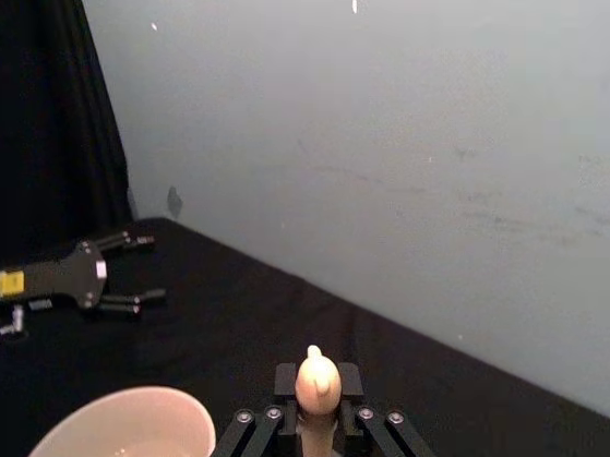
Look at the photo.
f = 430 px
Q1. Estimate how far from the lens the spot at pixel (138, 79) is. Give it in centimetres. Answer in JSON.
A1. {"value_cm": 82}

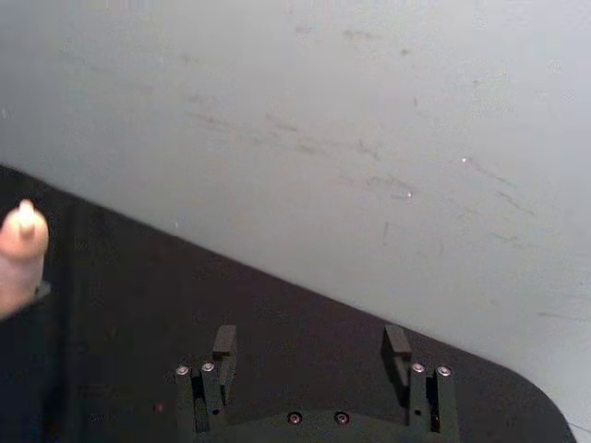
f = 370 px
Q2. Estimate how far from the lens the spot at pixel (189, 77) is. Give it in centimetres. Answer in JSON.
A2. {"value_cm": 41}

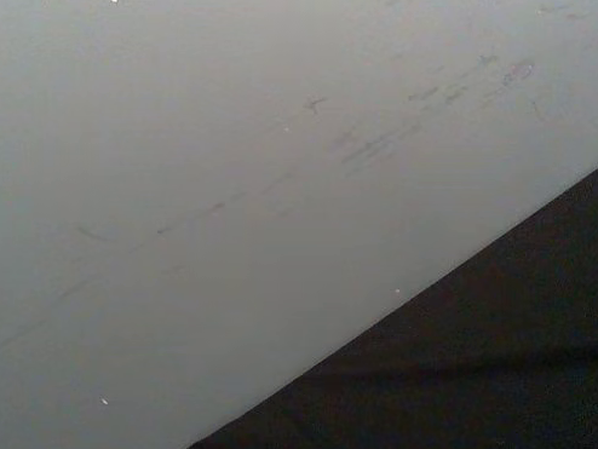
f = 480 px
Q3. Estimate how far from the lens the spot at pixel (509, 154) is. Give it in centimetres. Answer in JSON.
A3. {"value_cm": 49}

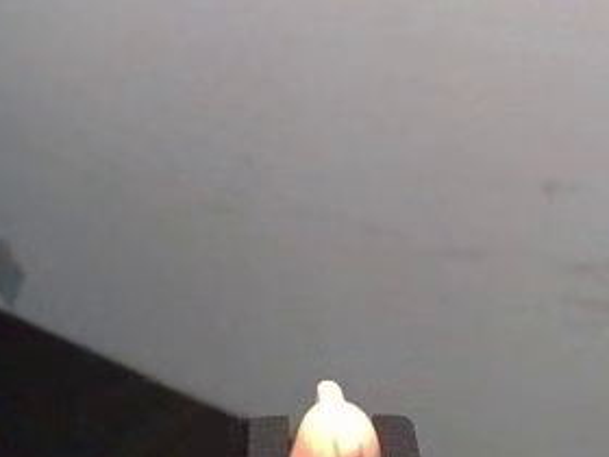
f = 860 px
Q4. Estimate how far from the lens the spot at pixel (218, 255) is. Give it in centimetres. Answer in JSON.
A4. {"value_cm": 64}

